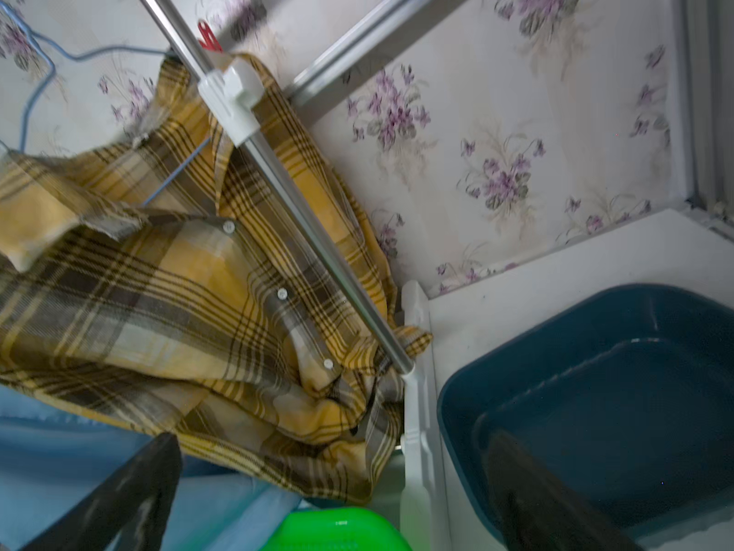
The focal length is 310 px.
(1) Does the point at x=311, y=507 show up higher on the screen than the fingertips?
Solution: no
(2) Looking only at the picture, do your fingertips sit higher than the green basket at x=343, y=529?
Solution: yes
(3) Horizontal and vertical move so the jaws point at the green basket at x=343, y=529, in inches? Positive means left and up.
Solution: [-0.4, -8.4]
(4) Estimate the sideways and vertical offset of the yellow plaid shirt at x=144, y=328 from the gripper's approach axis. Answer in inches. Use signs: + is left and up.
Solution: [6.2, -2.6]
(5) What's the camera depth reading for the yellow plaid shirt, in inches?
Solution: 10.3
